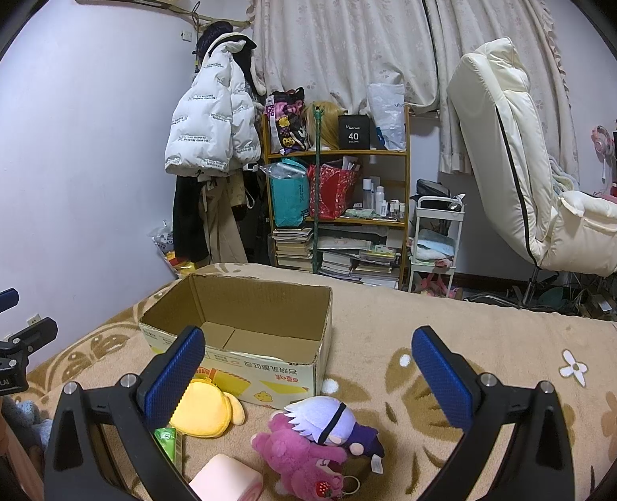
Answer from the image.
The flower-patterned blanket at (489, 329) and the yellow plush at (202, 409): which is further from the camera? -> the flower-patterned blanket
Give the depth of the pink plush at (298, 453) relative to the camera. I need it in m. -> 0.176 m
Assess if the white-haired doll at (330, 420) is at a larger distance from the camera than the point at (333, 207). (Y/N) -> N
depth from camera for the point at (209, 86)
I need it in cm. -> 84.1 cm
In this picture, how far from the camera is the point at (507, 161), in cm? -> 51.2 cm
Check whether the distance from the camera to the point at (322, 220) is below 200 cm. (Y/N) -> Y
